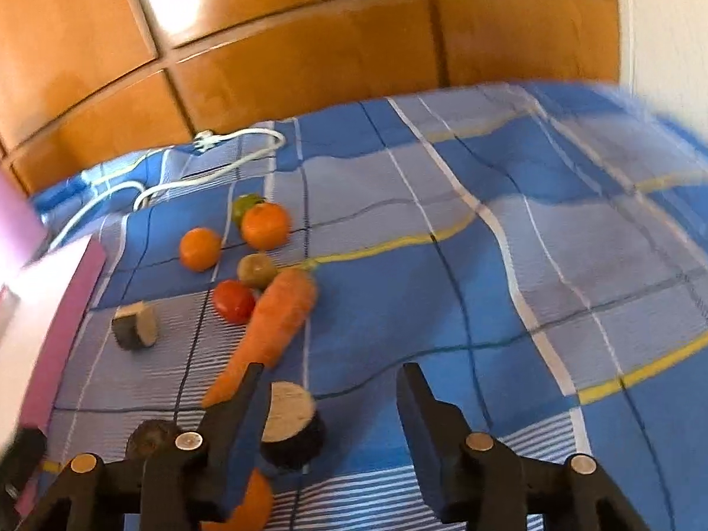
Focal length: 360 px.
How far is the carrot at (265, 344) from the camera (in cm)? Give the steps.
Actual span ≈ 2.4 cm
Endpoints: (245, 333), (281, 354)
Span in the image = √((281 - 245)² + (354 - 333)²) = 42 px
Depth = focal length · actual span / span in the image = 360 · 2.4 / 42 = 20.6 cm
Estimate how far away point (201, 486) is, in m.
0.064
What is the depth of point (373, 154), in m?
0.365
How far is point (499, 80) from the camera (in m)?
0.479
